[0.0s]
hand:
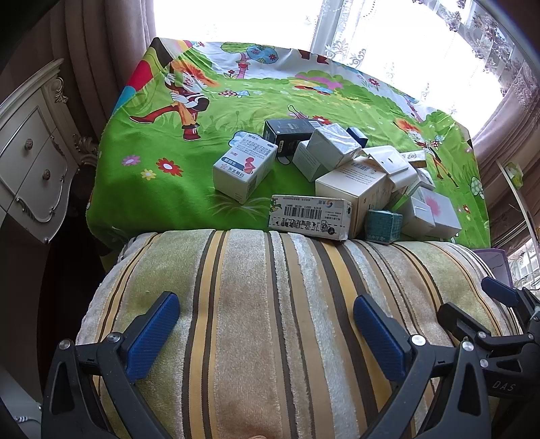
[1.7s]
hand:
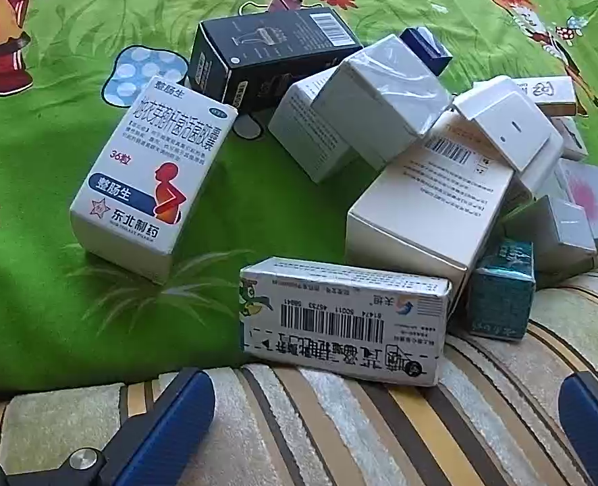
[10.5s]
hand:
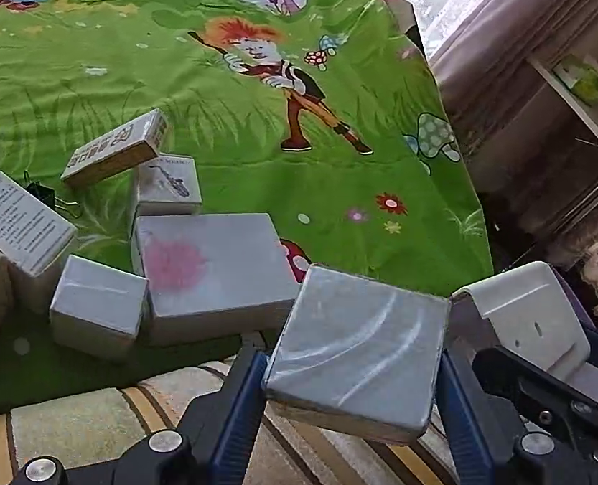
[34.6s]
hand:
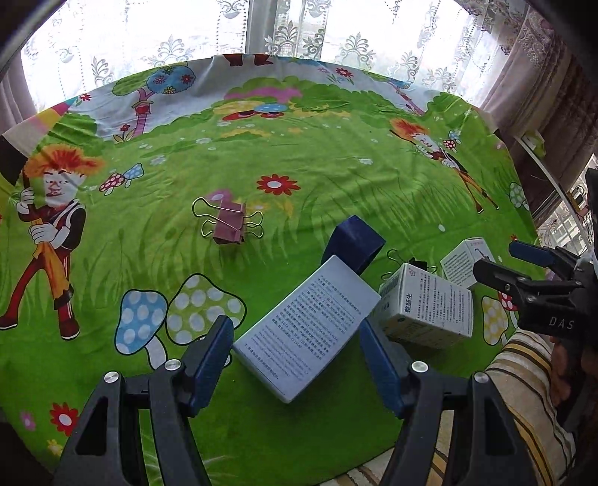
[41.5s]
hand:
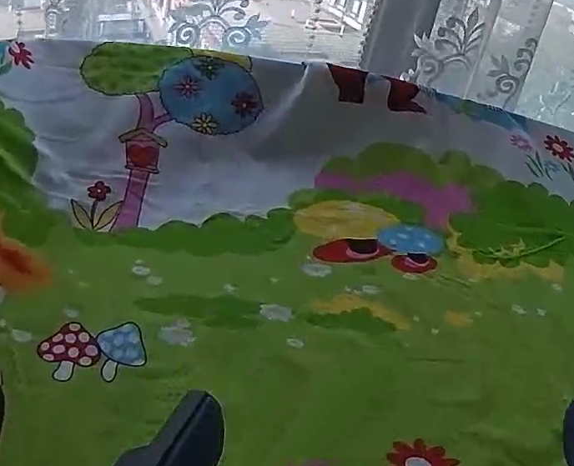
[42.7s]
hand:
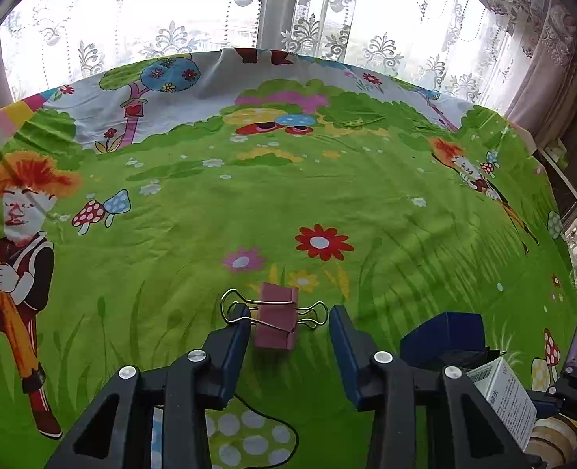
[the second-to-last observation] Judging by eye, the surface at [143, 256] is 340 millimetres from the camera.
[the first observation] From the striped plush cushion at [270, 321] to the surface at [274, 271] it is 34 millimetres.
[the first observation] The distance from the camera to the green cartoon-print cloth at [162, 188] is 202 millimetres.
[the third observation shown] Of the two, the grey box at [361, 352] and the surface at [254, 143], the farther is the surface at [254, 143].
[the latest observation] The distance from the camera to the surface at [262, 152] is 237 millimetres.
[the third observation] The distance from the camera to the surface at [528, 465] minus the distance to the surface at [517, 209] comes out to -1624 millimetres.
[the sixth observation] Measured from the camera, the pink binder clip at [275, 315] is 113 millimetres away.
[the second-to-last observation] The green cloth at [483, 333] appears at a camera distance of 325 millimetres.
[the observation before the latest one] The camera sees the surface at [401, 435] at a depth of 252 millimetres.
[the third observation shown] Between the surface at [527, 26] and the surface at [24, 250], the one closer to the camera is the surface at [24, 250].
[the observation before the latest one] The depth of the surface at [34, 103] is 393 millimetres.
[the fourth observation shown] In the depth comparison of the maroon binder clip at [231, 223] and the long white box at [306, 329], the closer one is the long white box.
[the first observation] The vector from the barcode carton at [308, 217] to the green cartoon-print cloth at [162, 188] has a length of 154 millimetres.
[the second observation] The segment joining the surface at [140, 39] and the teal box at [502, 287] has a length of 234 millimetres.
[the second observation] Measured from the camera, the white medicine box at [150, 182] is 140 millimetres away.
